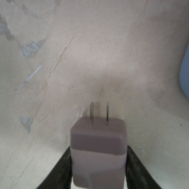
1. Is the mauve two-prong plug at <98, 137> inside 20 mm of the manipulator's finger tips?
No
